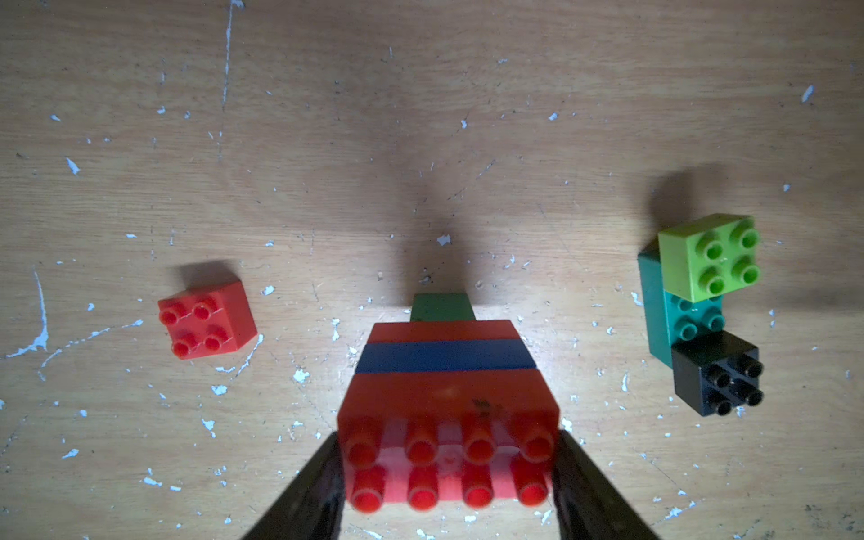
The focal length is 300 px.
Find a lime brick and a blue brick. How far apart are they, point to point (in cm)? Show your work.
Lime brick: pixel (706, 248), depth ≈ 13.6 cm
Blue brick: pixel (490, 353), depth ≈ 10.8 cm
Offset in the image plane ≈ 10.8 cm
Depth offset = 13.6 − 10.8 = 2.8 cm
Total distance = √(offset in the image plane² + depth offset²) = √(10.8² + 2.8²) = 11.2 cm
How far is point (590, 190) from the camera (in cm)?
16.7
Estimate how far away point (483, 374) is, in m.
0.10
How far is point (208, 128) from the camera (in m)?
0.15
